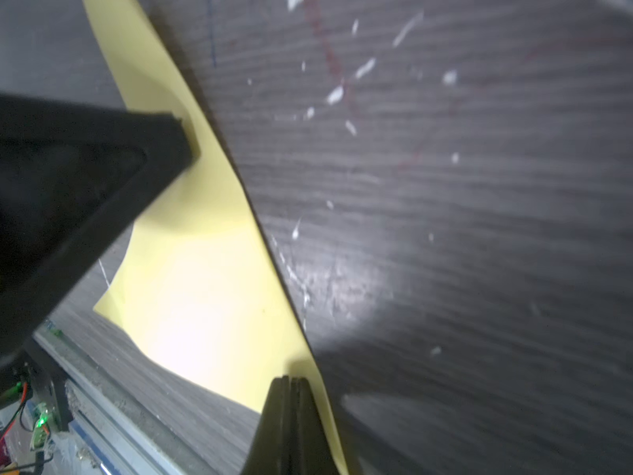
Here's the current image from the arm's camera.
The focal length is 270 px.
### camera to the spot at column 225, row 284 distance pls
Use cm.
The depth is 10.4 cm.

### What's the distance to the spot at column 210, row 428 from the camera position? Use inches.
It's roughly 5.1 in from the lens.

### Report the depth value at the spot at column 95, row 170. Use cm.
It's 7.1 cm away.

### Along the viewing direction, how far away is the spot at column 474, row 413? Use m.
I'd estimate 0.070 m.

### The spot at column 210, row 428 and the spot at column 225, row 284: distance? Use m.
They're about 0.078 m apart.

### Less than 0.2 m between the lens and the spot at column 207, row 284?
yep

